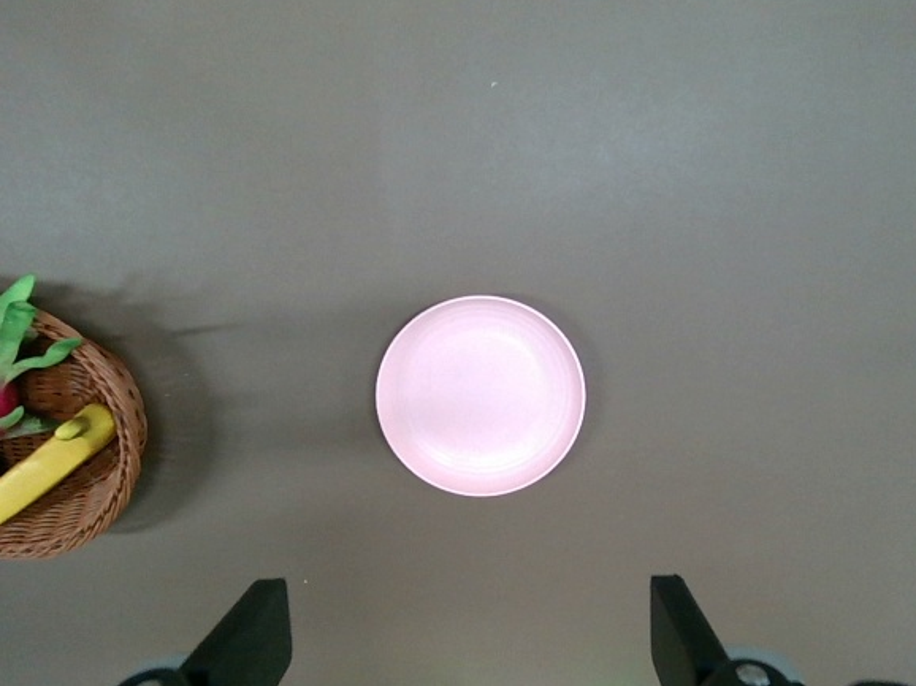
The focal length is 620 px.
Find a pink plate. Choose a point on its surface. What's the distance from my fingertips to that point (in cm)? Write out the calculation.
Where the fingertips would meet: at (470, 588), depth ~ 16.4 cm
Pink plate: at (480, 382), depth ~ 59.2 cm
Ahead = object depth - fingertip depth = 59.2 - 16.4 = 42.8 cm
Right of the fingertips ~ -1.8 cm
Down from the fingertips ~ -4.3 cm
Total distance = sqrt(ahead**2 + right**2 + down**2) = sqrt(42.8**2 + (-1.8)**2 + (-4.3)**2) = 43.1 cm
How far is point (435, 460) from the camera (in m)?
0.601
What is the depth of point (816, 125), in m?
0.557
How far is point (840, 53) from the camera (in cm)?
54.4
